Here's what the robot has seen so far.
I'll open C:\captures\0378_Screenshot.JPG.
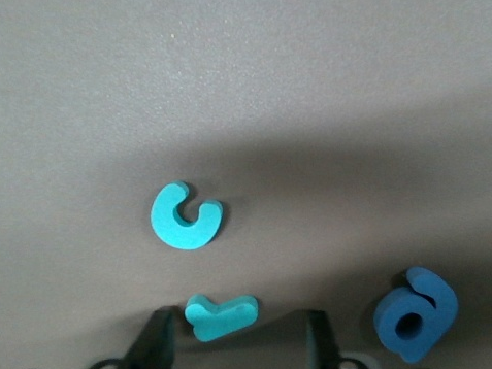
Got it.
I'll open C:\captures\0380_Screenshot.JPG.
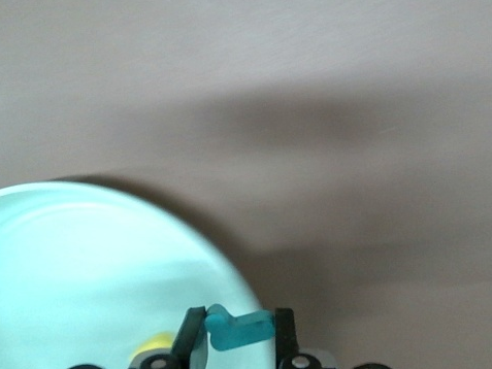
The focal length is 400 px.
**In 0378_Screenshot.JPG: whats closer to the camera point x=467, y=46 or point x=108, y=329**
point x=467, y=46

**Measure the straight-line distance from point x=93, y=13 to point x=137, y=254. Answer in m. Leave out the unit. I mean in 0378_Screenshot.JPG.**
0.089

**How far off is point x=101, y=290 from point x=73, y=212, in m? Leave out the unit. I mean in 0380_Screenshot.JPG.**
0.047

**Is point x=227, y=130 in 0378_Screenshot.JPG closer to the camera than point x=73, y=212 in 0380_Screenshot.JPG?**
yes

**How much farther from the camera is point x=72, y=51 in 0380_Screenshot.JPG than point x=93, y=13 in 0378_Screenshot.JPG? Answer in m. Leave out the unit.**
0.052

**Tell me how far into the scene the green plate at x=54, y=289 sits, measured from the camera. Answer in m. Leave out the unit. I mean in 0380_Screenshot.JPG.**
0.224

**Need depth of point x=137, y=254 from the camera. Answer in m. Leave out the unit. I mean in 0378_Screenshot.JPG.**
0.156

